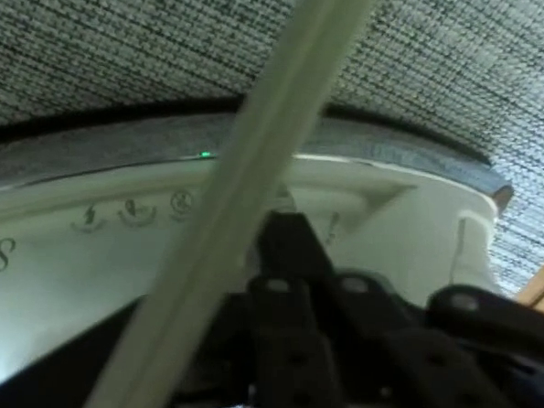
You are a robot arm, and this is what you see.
how far away is the point at 483,132 from the camera in this shot
[millimetres]
Answer: 254
Determine whether the point at 229,307 or the point at 70,299 is closer to the camera.
Answer: point at 229,307
Quick one: depth of the point at 521,169, in millimetres?
Answer: 269
What's the camera depth reading for the point at 482,149, in millimetres?
Answer: 258
the depth at the point at 43,274, in millimetres?
Answer: 177
The point at 242,81 is how far from the camera, in millimetres?
Answer: 212
how far between the point at 482,149 and the point at 70,299
[millimetres]
Answer: 158
Distance between the point at 521,169 and the point at 43,274 please
[millimetres]
Answer: 182
